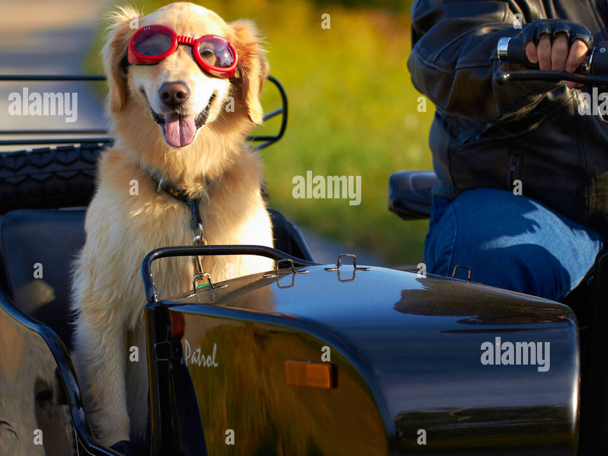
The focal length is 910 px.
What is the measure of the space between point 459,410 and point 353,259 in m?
0.49

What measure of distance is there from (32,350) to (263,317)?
103 cm

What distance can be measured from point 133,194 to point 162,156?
154 millimetres

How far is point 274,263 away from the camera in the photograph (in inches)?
115

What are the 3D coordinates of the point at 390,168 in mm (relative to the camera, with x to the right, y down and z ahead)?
(1045, -715, 10915)

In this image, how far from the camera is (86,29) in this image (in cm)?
2474

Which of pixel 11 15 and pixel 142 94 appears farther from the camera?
pixel 11 15

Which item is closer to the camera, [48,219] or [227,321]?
[227,321]

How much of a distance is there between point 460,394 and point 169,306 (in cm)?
62

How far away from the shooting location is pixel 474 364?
4.93 feet

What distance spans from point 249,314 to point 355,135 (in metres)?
11.1

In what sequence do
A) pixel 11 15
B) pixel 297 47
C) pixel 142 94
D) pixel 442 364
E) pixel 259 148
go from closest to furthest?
1. pixel 442 364
2. pixel 142 94
3. pixel 259 148
4. pixel 297 47
5. pixel 11 15

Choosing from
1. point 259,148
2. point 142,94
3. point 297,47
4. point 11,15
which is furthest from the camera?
point 11,15

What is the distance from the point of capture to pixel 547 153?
269 centimetres

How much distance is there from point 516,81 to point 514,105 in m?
0.32

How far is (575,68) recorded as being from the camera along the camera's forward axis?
191 centimetres

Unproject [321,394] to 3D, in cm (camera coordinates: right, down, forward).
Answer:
(3, 27, 150)

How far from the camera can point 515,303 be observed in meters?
1.67

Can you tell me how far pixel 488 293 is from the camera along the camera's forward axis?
1.74 m

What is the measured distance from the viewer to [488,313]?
160cm

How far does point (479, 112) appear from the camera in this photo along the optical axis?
2480 mm

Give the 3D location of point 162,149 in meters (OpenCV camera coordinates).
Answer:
(-0.45, -0.25, 2.93)
